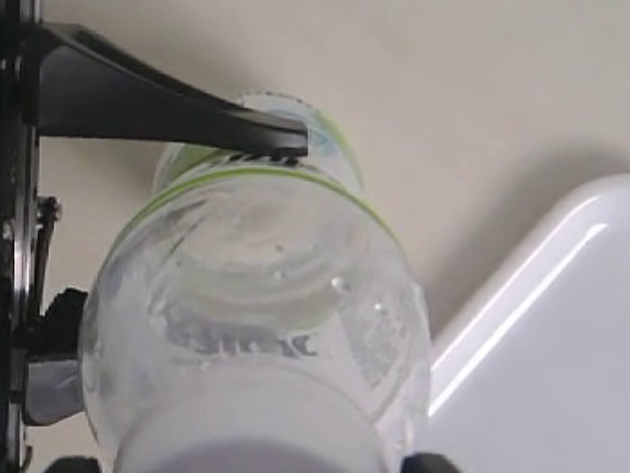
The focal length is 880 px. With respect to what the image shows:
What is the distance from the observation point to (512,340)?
0.325 m

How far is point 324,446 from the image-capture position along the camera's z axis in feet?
0.351

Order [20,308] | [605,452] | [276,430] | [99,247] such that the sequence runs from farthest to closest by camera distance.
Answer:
1. [99,247]
2. [605,452]
3. [20,308]
4. [276,430]

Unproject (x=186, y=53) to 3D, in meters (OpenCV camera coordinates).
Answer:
(-0.052, -0.074, 0.359)

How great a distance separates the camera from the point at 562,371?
1.054 feet

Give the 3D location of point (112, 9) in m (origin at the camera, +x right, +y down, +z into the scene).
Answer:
(-0.083, -0.093, 0.365)

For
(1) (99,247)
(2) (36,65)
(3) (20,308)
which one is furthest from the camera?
(1) (99,247)

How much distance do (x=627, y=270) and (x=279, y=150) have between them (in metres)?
0.150

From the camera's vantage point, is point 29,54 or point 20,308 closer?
point 29,54

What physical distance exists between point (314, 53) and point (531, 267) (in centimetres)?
11.6

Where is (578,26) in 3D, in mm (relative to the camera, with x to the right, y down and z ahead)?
(95, -76, 336)

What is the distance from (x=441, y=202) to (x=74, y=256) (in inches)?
5.84

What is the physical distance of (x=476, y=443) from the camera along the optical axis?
1.061 feet

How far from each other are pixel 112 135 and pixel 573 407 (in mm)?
190

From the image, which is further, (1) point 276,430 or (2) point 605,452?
(2) point 605,452

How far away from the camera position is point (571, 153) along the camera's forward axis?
1.086ft

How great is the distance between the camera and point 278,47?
0.353m

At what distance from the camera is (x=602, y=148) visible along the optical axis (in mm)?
330

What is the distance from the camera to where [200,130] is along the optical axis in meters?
0.231

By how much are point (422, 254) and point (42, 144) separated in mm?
162

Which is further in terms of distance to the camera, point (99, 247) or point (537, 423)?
point (99, 247)

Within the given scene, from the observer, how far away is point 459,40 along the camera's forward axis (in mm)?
342

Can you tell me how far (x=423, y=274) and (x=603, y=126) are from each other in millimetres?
82
